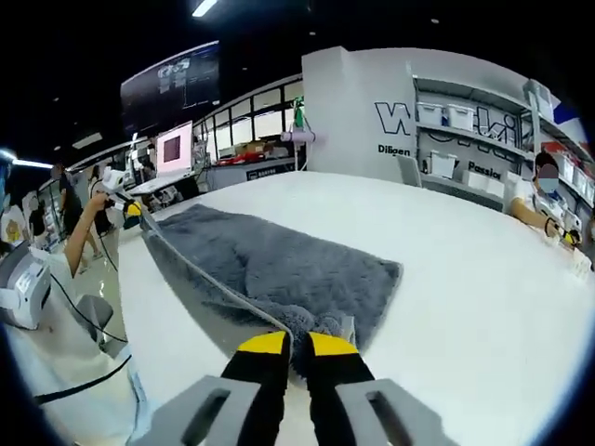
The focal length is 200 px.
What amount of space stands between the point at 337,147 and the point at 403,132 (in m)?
0.984

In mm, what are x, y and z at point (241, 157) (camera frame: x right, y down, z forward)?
(-758, -1089, 2384)

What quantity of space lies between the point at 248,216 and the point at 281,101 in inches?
160.78

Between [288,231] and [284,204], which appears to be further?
[284,204]

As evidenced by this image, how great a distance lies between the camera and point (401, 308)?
0.727 feet

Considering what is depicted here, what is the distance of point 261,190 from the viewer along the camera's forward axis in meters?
0.833

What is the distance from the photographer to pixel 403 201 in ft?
2.133

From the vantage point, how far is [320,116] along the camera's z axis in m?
2.509

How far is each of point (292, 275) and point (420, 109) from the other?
2.179 m

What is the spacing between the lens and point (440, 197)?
2.375 feet

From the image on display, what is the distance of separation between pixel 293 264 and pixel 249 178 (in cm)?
234.1

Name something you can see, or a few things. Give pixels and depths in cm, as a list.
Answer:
- towel [280,255]: 33.2 cm

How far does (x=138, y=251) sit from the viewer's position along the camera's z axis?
39.4 centimetres

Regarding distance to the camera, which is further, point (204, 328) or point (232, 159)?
point (232, 159)

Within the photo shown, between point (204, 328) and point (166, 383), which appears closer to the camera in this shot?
point (166, 383)

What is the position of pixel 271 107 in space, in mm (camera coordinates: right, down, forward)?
(-606, -2956, 3653)

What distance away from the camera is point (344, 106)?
2270mm

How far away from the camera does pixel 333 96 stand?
225.9 cm
